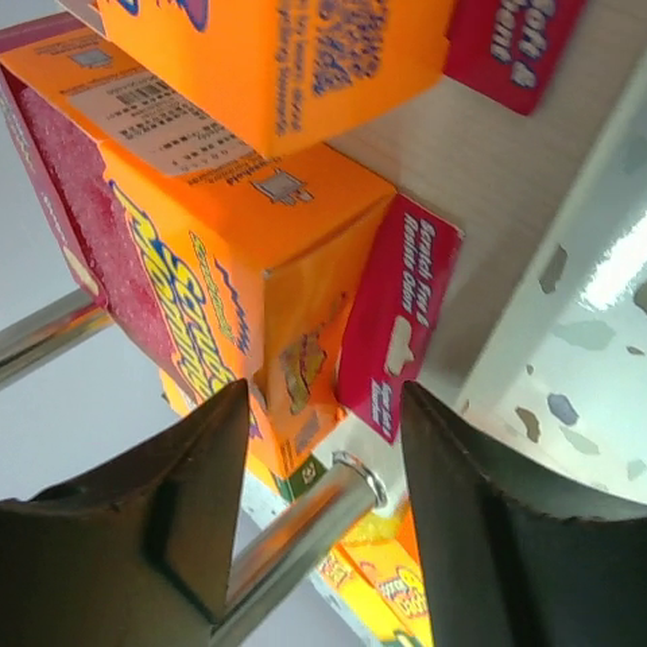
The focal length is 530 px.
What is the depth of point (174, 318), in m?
0.159
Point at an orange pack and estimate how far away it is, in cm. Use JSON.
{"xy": [254, 243], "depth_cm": 10.8}
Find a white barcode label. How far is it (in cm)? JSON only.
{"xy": [136, 108], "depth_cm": 13.1}
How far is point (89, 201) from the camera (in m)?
0.157
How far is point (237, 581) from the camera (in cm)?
19.3
